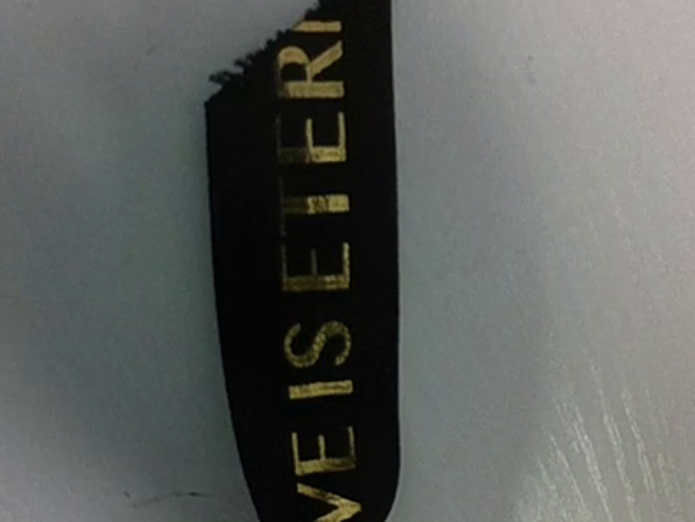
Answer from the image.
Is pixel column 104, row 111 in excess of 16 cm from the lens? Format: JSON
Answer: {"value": false}
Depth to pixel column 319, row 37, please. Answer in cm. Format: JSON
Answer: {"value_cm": 7.6}
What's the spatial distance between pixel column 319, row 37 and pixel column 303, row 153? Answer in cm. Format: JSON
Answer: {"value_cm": 1.6}
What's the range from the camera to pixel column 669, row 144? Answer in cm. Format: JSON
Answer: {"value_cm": 8.0}
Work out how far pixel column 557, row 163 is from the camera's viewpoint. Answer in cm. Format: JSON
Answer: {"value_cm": 8.0}
